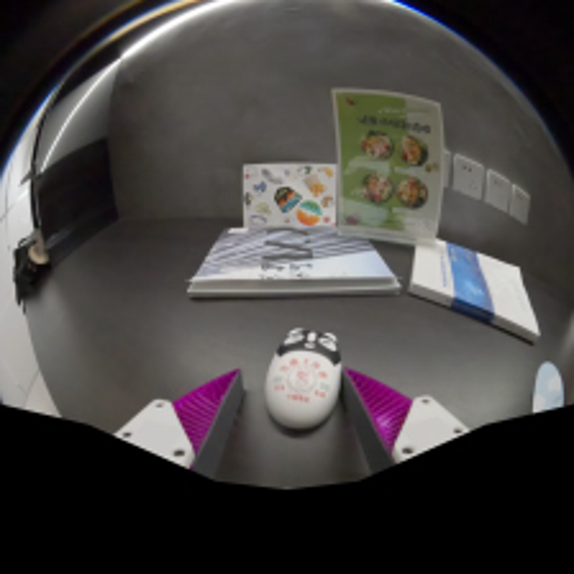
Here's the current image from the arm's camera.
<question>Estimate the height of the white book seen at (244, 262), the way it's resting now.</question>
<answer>2.5 cm</answer>
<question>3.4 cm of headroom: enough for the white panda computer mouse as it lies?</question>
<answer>no</answer>
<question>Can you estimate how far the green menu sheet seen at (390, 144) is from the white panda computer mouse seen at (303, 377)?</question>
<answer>40.4 cm</answer>
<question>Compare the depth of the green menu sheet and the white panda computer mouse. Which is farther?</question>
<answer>the green menu sheet</answer>
